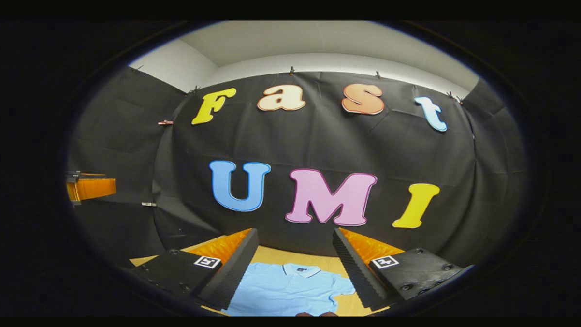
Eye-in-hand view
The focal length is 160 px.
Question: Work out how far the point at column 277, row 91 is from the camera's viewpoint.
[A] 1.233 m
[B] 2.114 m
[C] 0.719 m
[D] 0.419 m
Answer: [C]

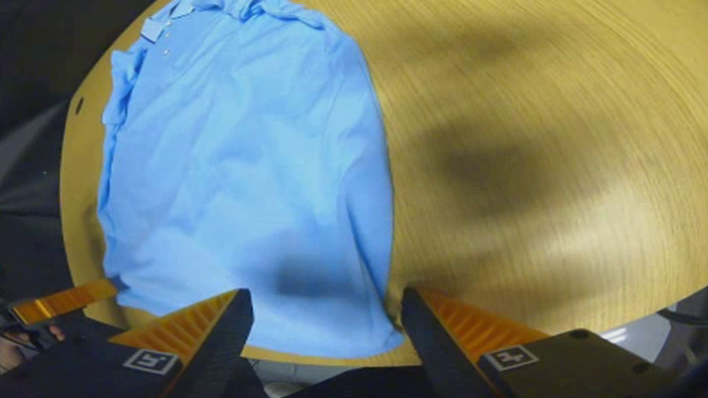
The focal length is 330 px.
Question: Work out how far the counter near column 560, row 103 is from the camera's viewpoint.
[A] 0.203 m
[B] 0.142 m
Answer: [B]

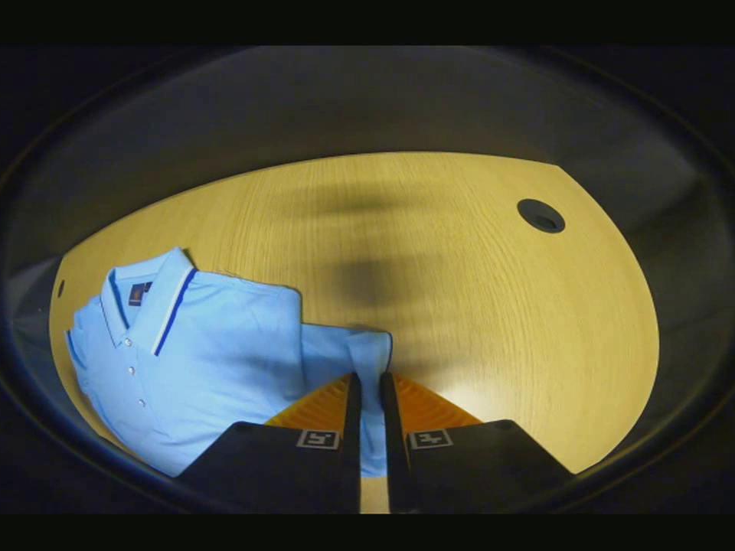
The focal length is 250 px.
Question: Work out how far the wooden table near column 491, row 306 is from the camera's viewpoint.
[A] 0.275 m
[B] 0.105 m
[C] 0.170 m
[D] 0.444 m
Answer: [C]

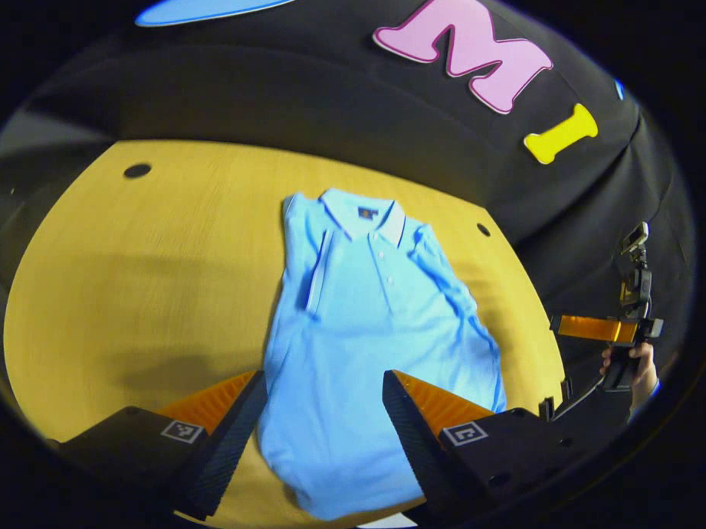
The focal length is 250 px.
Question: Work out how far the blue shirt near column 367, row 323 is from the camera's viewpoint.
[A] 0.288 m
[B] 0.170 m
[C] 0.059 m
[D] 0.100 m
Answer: [A]

